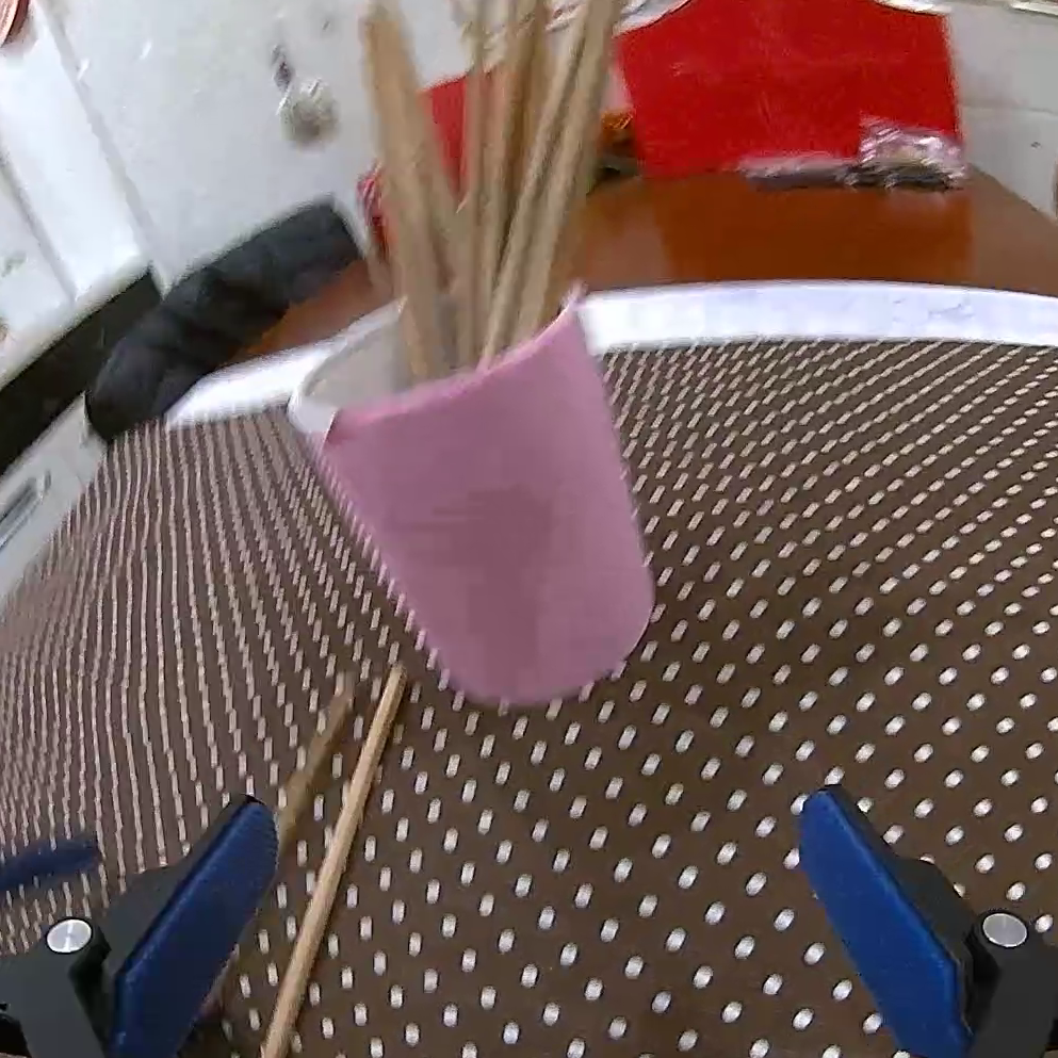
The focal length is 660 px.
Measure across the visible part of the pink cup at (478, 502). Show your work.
Actual size ≈ 7.4 cm
Endpoints: (381, 560), (614, 422)
Size in the image = sqrt((614 - 381)^2 + (560 - 422)^2) = 271 px
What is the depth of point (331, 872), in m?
0.18
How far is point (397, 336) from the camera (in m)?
0.19
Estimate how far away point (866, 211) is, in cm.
45.3
